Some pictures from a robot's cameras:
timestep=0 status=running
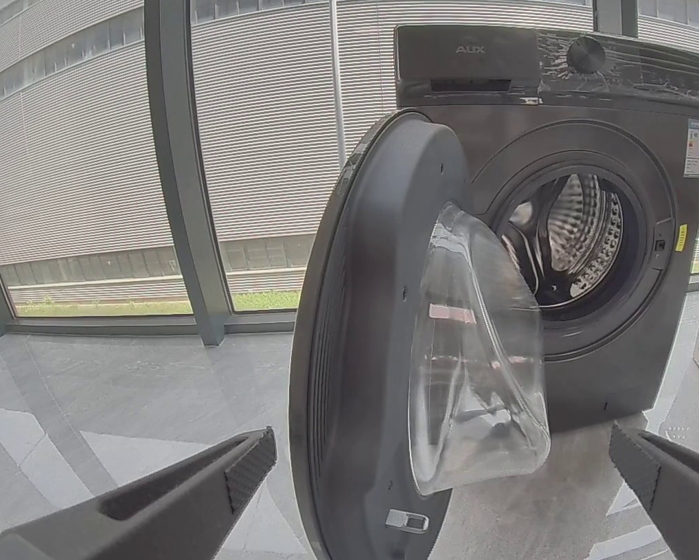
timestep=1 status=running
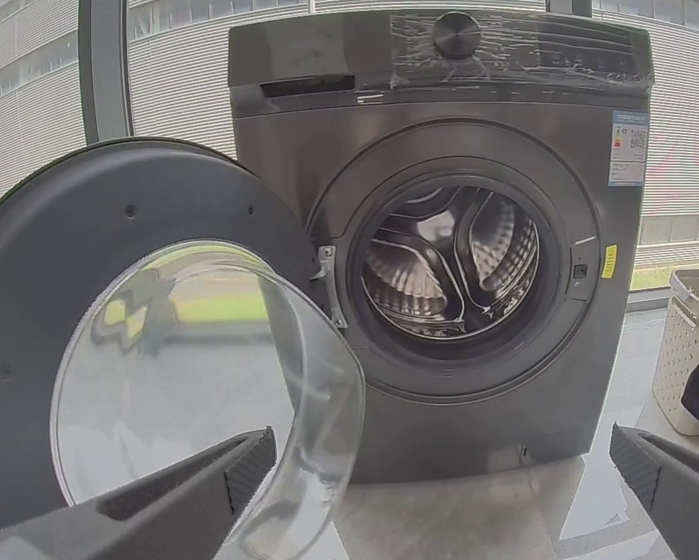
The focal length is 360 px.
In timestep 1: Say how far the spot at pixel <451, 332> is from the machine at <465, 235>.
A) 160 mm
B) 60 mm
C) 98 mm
A
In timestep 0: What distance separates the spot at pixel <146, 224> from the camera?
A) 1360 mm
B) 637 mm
A
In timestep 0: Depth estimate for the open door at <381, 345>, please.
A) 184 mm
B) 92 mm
A
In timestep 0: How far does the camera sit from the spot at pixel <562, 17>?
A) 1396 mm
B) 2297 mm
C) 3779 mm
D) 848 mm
D
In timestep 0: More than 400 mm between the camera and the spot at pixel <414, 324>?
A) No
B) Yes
A
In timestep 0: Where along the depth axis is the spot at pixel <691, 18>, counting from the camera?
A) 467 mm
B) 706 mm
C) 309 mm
B
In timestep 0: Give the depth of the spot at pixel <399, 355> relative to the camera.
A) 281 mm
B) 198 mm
B
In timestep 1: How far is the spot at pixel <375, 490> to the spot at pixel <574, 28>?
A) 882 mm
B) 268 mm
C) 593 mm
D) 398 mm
A
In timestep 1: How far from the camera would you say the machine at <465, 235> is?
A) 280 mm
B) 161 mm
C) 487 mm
C
